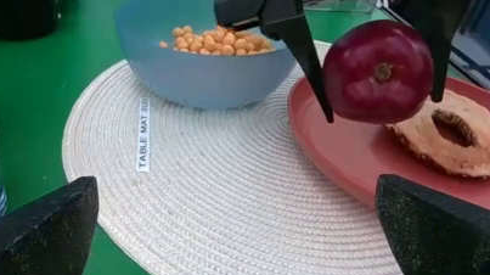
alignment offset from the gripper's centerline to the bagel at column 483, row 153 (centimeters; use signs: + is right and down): (19.3, 6.0)
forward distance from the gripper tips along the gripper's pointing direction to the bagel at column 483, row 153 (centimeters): 16.2
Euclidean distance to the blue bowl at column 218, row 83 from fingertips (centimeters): 20.3
